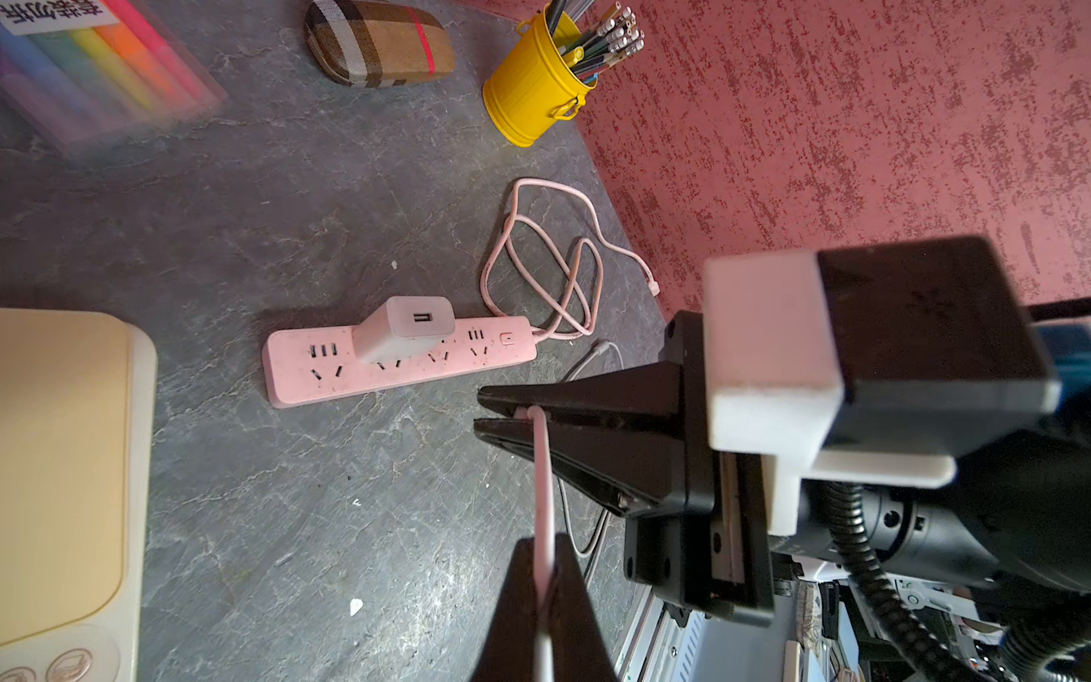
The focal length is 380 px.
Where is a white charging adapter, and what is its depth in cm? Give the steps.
Pixel: (411, 323)
Edge pixels: (352, 337), (454, 316)
Apparent span = √((454 − 352)² + (337 − 316)²) = 104 px
Physical span ≈ 7.0 cm
Distance from the camera = focal length × physical span ÷ apparent span = 380 × 7.0 ÷ 104 = 25.6 cm
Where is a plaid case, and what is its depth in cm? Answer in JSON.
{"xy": [377, 44], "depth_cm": 34.7}
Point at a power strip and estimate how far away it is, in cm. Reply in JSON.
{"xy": [316, 370], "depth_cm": 24.7}
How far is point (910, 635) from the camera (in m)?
0.109
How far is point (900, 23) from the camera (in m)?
0.475
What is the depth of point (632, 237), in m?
0.765
